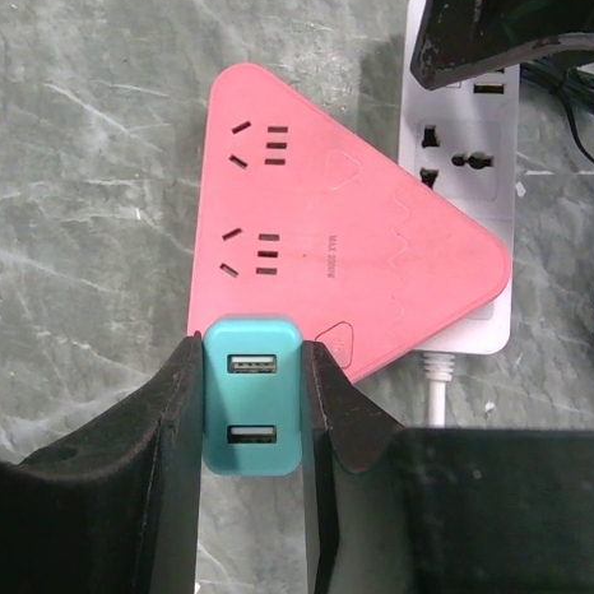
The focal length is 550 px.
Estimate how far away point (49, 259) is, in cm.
22.2
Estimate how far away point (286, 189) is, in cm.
20.8
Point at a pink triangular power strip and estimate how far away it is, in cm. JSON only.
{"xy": [332, 250], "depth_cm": 20.3}
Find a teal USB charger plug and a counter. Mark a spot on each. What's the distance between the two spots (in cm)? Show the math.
Teal USB charger plug: at (253, 398), depth: about 14.2 cm
Counter: at (78, 173), depth: about 22.7 cm
Gap in the image plane: about 10.7 cm
Depth gap = 22.7 - 14.2 = 8.5 cm
Total distance = sqrt(gap in the image plane^2 + depth gap^2) = sqrt(10.7^2 + 8.5^2) = 13.7 cm
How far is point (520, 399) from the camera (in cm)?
27.5
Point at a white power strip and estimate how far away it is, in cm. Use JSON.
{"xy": [458, 173], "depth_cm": 23.1}
